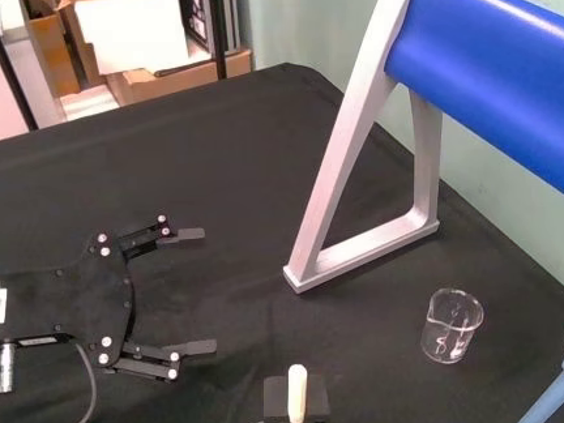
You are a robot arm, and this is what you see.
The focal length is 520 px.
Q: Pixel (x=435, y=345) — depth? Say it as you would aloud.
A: forty centimetres
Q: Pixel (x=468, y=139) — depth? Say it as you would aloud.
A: eighty-eight centimetres
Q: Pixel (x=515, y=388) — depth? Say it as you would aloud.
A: forty centimetres
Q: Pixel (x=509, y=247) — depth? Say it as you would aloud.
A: fifty centimetres
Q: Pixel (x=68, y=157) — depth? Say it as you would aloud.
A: sixty centimetres
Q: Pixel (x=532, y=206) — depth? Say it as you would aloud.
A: eighty-one centimetres
